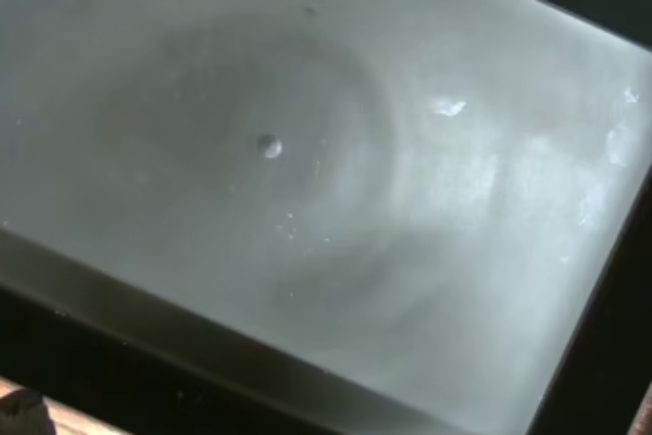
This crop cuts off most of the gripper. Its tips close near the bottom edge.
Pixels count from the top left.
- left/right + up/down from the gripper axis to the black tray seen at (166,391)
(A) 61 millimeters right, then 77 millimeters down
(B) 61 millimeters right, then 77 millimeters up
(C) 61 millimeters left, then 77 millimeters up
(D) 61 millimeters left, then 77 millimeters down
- D
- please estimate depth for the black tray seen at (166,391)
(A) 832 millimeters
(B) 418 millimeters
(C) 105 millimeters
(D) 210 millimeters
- D
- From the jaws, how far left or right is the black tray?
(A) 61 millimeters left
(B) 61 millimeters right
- A
